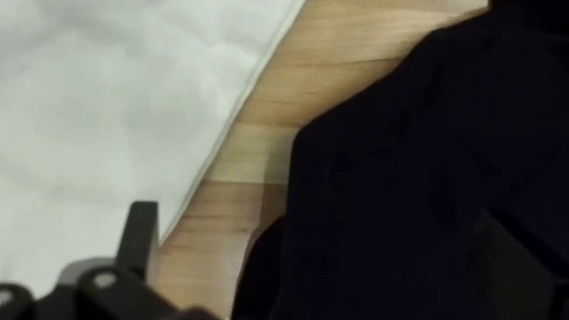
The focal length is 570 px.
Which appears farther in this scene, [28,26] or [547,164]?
[547,164]

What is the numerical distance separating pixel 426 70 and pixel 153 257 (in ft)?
0.509

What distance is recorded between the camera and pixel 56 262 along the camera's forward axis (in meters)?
0.244

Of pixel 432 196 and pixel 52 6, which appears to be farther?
pixel 432 196

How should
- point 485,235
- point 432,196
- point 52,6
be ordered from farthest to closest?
1. point 432,196
2. point 52,6
3. point 485,235

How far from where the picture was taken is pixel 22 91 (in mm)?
229

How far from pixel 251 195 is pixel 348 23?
0.273 ft

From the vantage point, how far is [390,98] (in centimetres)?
24.5

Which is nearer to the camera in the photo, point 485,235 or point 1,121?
point 485,235

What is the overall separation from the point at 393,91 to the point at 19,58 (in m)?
0.157

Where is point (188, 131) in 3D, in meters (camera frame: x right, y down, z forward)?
(-0.041, -0.012, 0.239)

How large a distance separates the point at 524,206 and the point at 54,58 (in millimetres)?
208

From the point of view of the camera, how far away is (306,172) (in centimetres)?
24.5

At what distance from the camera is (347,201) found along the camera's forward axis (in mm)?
251

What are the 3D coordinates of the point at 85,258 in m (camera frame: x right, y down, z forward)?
(-0.089, 0.044, 0.245)

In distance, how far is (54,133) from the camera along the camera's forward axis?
23.4cm

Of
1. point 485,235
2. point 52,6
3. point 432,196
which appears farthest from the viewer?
point 432,196

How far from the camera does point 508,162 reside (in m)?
0.253

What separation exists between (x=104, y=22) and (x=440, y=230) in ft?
0.551

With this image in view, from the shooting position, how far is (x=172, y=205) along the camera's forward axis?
246 millimetres

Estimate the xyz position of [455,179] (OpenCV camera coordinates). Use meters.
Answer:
(0.072, 0.008, 0.253)

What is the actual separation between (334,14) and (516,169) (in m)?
0.101

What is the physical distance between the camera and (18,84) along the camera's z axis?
228mm
